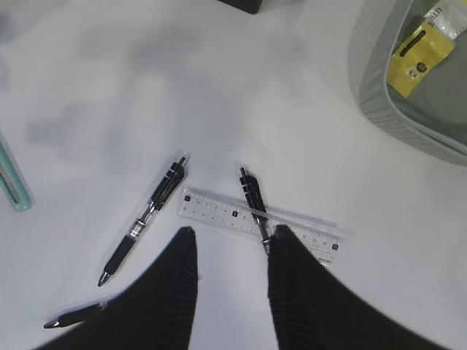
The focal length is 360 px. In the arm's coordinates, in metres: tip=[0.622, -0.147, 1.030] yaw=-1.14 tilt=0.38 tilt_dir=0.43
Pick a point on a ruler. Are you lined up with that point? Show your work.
Ruler: at (216, 211)
Going straight down, the gripper lands at: (226, 174)
Gap right in the picture ~ -0.011 m
Gap up in the picture ~ -0.036 m
Picture right, in the arm's axes = (cos(yaw), sin(yaw)) = (cos(-1.14), sin(-1.14)) = (0.418, -0.909)
Picture up, in the arm's axes = (-sin(yaw), cos(yaw)) = (0.909, 0.418)
Move = gap right * picture right + gap up * picture up = -0.011 * (0.418, -0.909) + (-0.036) * (0.909, 0.418) = (-0.037, -0.005) m
New position = tip + move = (0.622, -0.147) + (-0.037, -0.005) = (0.585, -0.152) m
Length of the move = sqrt((-0.037)**2 + (-0.005)**2) = 0.037 m
Lined up (within 0.02 m)? 0.037 >= 0.02, so no
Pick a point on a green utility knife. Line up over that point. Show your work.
Green utility knife: at (12, 184)
Going straight down, the gripper lands at: (226, 174)
Gap right in the picture ~ -0.208 m
Gap up in the picture ~ -0.008 m
Picture right, in the arm's axes = (cos(yaw), sin(yaw)) = (cos(-1.14), sin(-1.14)) = (0.418, -0.909)
Picture up, in the arm's axes = (-sin(yaw), cos(yaw)) = (0.909, 0.418)
Move = gap right * picture right + gap up * picture up = -0.208 * (0.418, -0.909) + (-0.008) * (0.909, 0.418) = (-0.094, 0.186) m
New position = tip + move = (0.622, -0.147) + (-0.094, 0.186) = (0.528, 0.039) m
Length of the move = sqrt((-0.094)**2 + 0.186**2) = 0.208 m
Lined up already (within 0.02 m)? 0.208 >= 0.02, so no
